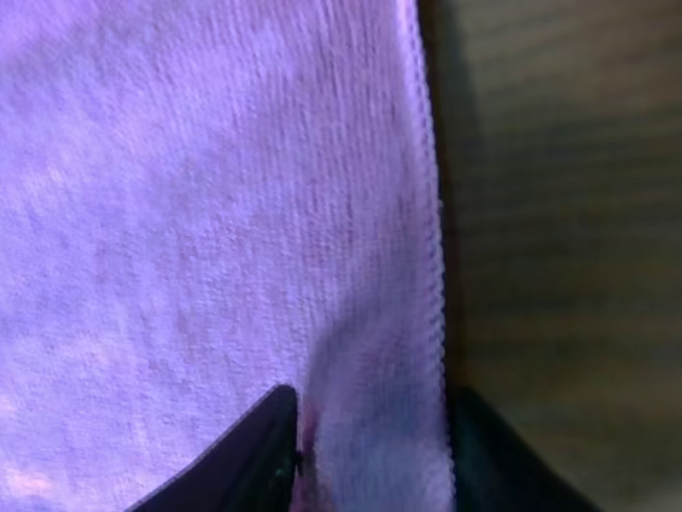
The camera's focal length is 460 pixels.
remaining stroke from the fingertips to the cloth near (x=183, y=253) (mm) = 37
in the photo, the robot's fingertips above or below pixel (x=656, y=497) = above
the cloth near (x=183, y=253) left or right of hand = left
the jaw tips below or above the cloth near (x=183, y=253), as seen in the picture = below
